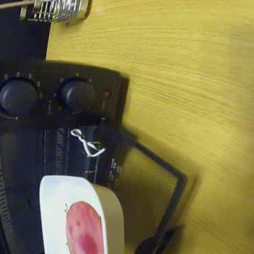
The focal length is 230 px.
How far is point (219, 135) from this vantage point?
205 mm

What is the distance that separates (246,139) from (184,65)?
0.350 feet

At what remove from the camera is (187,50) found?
0.22m

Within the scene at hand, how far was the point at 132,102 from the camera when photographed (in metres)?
0.27

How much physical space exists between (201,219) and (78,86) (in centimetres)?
20.4

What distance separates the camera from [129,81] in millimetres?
277

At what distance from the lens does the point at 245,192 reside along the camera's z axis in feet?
0.61

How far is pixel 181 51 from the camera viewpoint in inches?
8.98

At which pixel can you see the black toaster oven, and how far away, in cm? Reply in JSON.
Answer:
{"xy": [38, 124], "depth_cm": 21.5}

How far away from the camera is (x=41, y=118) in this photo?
21.5 centimetres

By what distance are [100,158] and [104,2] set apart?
27.6 cm

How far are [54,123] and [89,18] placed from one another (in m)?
0.23

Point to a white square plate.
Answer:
[62, 206]

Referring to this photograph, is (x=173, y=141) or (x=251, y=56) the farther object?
(x=173, y=141)

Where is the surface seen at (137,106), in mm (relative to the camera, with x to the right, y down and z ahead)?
(13, -29, 270)

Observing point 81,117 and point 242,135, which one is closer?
point 242,135

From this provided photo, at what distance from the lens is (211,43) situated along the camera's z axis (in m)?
0.20

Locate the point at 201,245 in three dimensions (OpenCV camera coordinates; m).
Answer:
(0.087, 0.149, 0.210)

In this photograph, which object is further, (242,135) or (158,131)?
(158,131)
